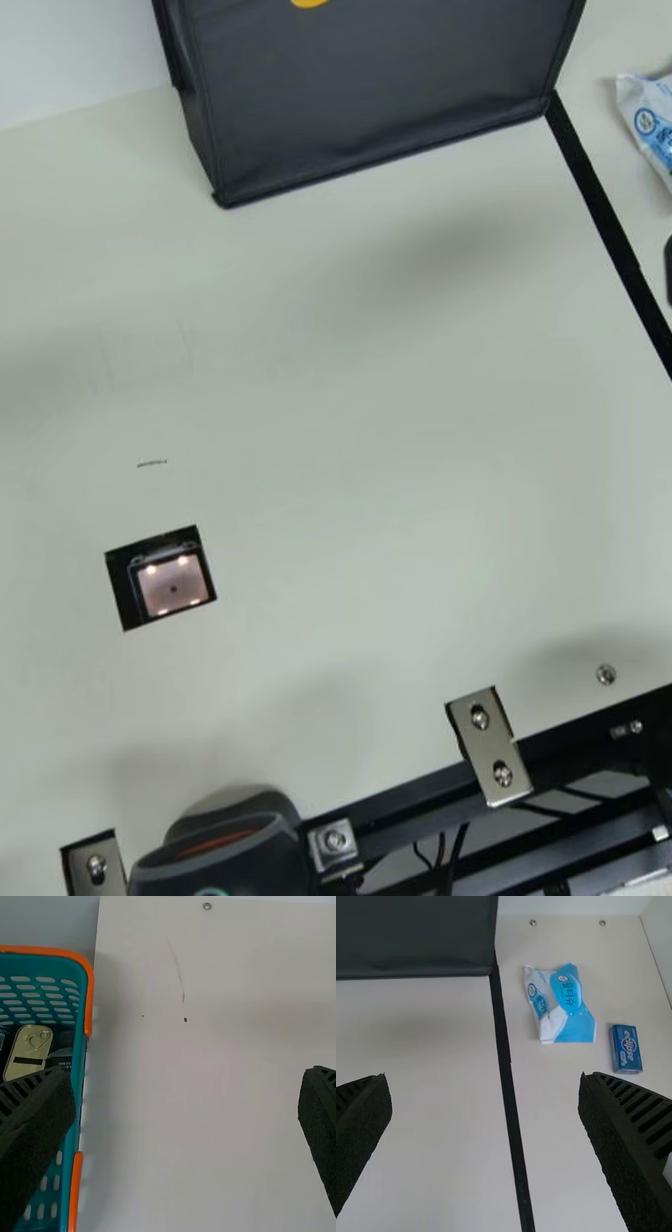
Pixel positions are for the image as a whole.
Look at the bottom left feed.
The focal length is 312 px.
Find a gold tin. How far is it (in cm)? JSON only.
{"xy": [29, 1054], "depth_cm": 48.1}
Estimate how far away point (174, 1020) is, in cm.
42.9
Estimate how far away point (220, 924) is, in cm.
49.9
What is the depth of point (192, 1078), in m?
0.402
